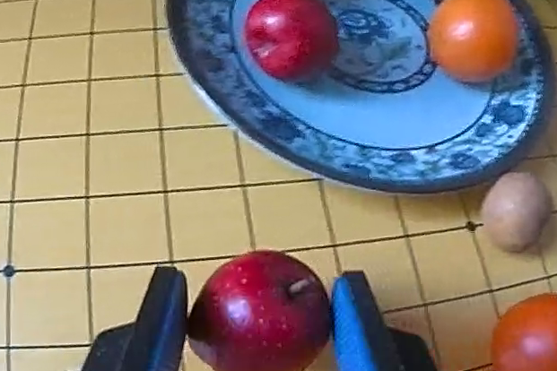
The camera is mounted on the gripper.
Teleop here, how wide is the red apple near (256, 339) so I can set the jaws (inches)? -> Around 1.2 inches
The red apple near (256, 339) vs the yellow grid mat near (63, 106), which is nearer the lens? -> The red apple
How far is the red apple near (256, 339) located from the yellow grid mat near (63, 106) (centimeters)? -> Around 10.5 centimeters
